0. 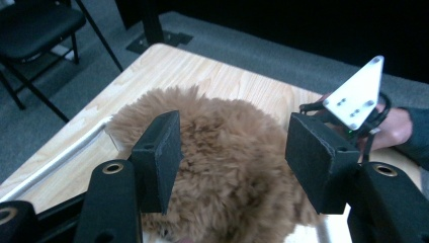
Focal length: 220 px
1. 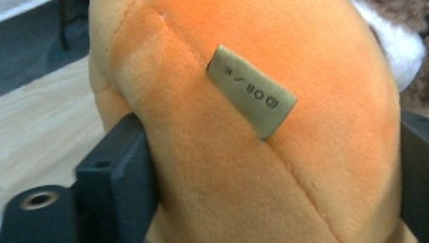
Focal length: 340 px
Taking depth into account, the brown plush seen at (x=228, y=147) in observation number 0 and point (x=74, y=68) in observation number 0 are 63.1 inches apart.
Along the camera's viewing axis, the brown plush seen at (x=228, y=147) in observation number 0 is 4.7 inches out.
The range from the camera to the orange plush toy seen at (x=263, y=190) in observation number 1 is 3.1 inches.
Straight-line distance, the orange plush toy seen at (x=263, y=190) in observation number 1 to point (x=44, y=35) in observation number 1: 66.6 inches.
